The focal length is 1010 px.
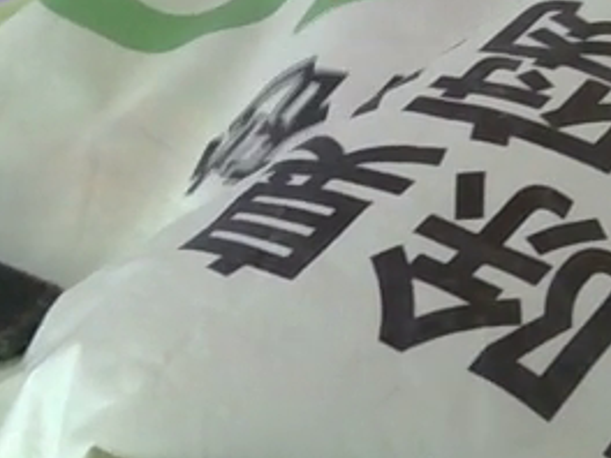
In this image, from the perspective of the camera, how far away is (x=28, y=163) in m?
0.16

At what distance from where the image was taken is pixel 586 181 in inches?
3.91

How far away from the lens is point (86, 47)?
167 millimetres

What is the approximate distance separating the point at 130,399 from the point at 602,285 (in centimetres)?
4.5

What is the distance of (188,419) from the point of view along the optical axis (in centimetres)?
8.9

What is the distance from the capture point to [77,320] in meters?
0.11

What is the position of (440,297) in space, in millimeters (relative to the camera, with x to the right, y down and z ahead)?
(13, 6, 91)

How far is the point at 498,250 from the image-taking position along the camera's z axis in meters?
0.09

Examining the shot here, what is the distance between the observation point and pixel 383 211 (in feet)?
0.33

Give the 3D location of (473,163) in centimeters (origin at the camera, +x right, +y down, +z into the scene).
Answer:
(1.7, -0.7, 10.2)

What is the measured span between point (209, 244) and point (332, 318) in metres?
0.02

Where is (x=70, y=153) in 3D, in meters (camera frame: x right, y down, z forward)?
(-0.035, -0.011, 0.158)

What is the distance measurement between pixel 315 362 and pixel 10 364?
63 mm

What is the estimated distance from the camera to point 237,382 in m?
0.09

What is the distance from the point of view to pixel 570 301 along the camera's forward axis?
9.0cm
